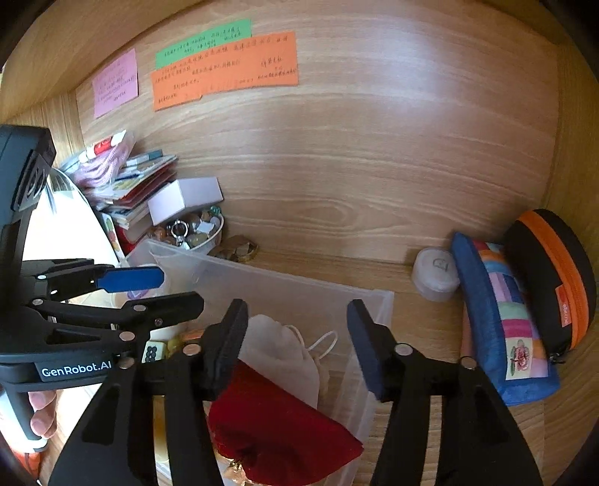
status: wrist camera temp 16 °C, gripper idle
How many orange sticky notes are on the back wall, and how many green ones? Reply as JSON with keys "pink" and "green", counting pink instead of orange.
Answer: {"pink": 1, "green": 1}
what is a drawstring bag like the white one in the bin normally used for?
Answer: It's normally used for holding and carrying small items.
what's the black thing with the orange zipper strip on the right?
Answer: It's a small zippered pouch or case.
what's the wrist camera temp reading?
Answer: The wrist camera temperature is 16 °C.
Which of the small white case at (436, 275) and the red pouch at (277, 430) is at the greater distance from the camera?
Answer: the small white case
